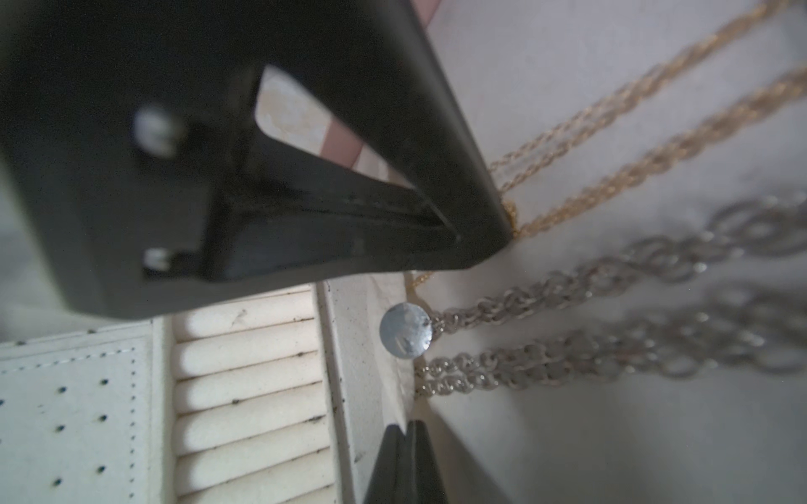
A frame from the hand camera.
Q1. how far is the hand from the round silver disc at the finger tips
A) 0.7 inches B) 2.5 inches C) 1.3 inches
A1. C

